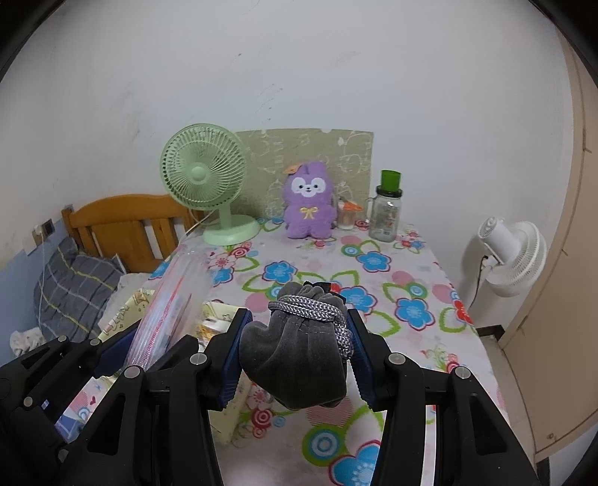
Query: Would you advise leaving a smaller empty area for the dark grey drawstring pouch seen at (298, 356) than for the purple plush toy seen at (310, 213) on a desk?
Result: Yes.
Query: If you wanted to hide one of these under the other, which would go on top, the purple plush toy seen at (310, 213) or the dark grey drawstring pouch seen at (298, 356)?
Result: The purple plush toy.
Query: If the camera's near clipping plane were pushed steadily outward, which of the dark grey drawstring pouch seen at (298, 356) or the purple plush toy seen at (310, 213) would get clipped first?
Result: The dark grey drawstring pouch.
